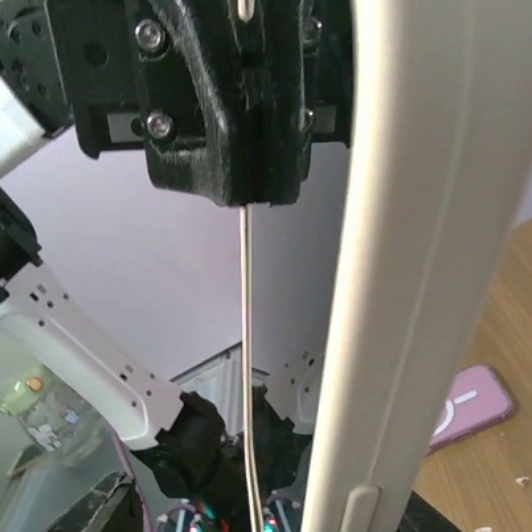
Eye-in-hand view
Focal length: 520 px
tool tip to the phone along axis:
325mm
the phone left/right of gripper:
right
